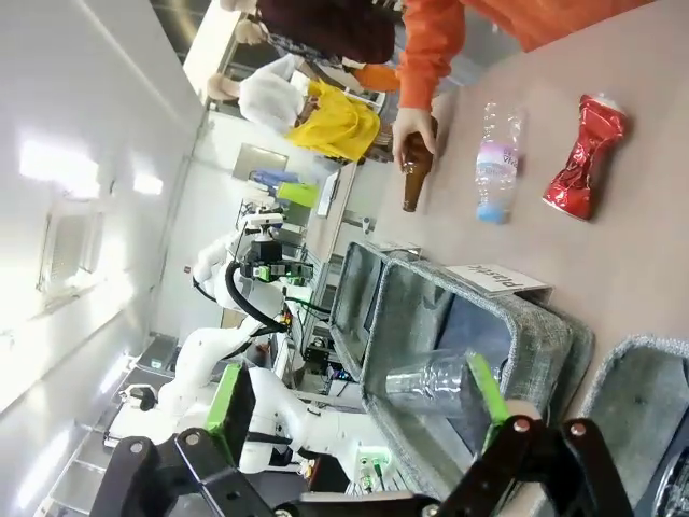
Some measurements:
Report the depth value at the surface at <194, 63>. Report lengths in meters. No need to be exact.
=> 4.7 metres
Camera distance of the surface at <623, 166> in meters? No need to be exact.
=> 0.3 metres
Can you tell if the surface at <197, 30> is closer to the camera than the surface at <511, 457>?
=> No
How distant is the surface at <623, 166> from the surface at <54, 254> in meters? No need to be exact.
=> 3.1 metres
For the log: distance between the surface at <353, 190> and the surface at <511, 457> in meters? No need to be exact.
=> 2.6 metres
